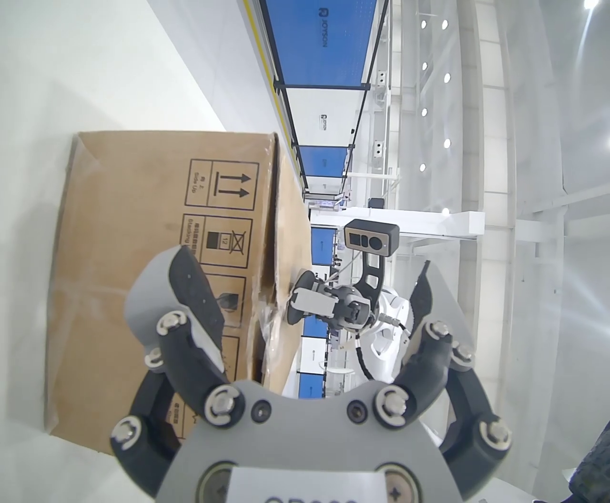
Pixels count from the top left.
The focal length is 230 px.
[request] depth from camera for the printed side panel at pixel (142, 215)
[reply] 15cm.
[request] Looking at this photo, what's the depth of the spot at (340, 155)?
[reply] 437cm.
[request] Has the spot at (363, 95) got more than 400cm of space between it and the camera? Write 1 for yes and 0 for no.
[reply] 0
